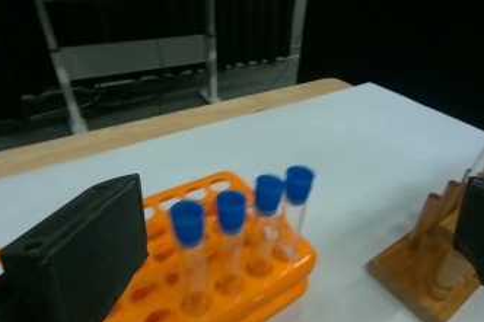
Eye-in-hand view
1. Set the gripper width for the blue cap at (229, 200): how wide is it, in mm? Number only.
13
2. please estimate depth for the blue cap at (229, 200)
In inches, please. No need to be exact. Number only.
6
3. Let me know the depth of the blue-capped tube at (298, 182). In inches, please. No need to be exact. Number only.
7
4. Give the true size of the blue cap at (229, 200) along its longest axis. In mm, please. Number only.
21
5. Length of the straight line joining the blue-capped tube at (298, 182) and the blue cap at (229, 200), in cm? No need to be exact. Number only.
4
